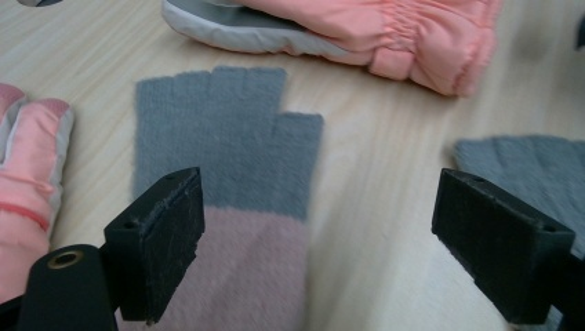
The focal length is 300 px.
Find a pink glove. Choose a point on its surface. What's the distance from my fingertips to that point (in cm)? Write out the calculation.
Where the fingertips would meet: at (318, 185), depth: about 11.4 cm
Pink glove: at (421, 40), depth: about 16.5 cm
Ahead = object depth - fingertip depth = 16.5 - 11.4 = 5.1 cm
Right of the fingertips: about 6.2 cm
Down from the fingertips: about -7.7 cm
Straight-line distance = sqrt(ahead^2 + right^2 + down^2) = sqrt(5.1^2 + 6.2^2 + (-7.7)^2) = 11.1 cm
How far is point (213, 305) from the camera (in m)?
0.13
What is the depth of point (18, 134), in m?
0.15
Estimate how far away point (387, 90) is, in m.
0.20
